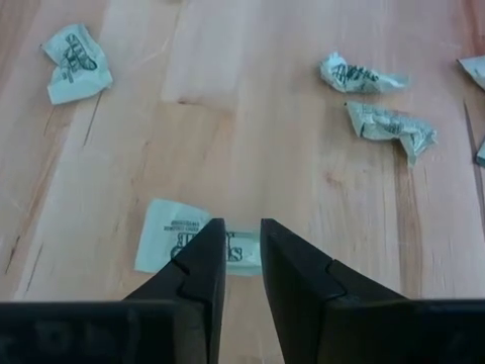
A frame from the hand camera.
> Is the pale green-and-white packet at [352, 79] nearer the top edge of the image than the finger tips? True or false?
true
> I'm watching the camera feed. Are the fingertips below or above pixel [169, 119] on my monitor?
below
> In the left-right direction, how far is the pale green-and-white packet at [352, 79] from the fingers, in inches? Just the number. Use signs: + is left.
-2.6
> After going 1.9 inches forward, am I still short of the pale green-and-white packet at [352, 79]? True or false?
true
